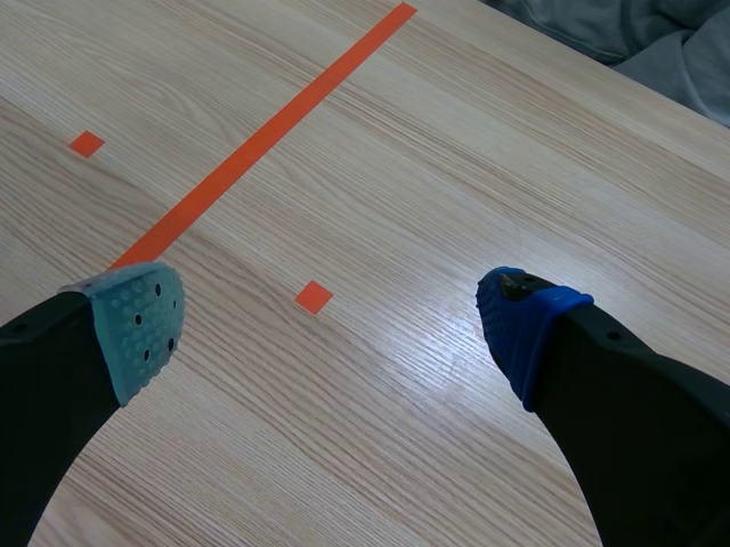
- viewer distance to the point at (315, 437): 28 centimeters
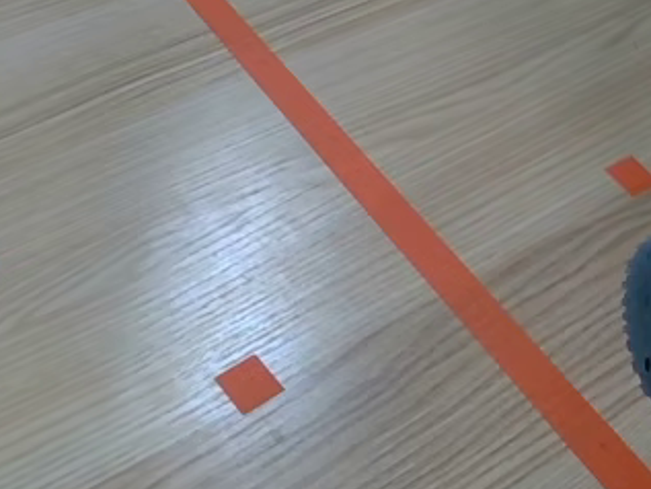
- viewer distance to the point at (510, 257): 37 centimeters
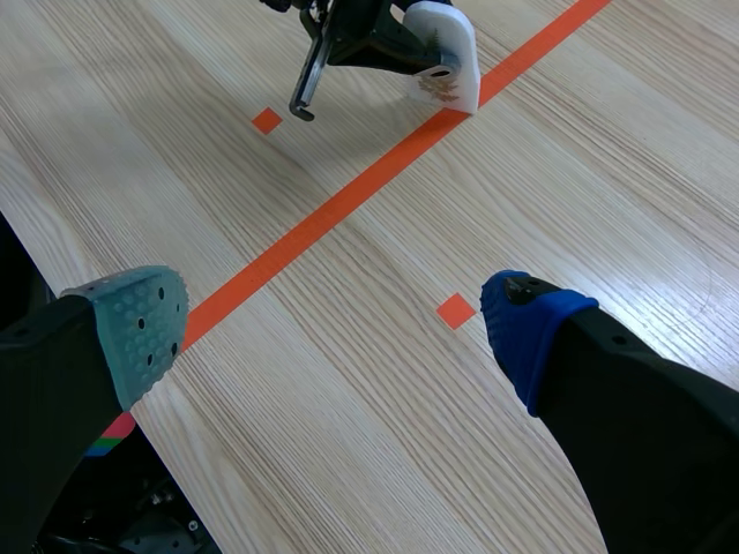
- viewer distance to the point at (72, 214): 35 centimeters
